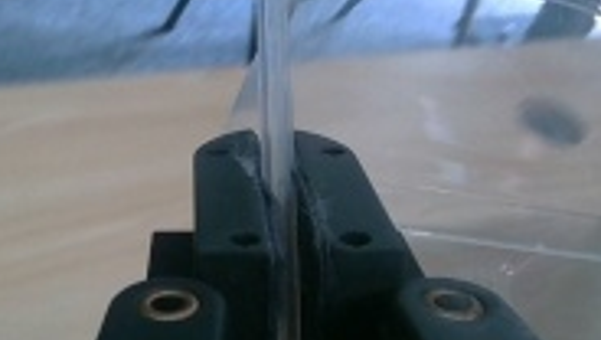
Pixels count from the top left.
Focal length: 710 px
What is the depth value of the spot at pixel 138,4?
1.48 m.
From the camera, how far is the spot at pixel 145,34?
1.42 m.
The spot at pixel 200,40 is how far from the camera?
1.45 m.
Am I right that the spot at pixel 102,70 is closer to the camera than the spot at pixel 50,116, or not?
No.
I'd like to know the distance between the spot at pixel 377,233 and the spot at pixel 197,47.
1.39 m.
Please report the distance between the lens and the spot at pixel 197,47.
1.43 m.
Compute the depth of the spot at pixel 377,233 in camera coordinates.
0.08 m.
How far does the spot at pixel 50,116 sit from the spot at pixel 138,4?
1.14 m.
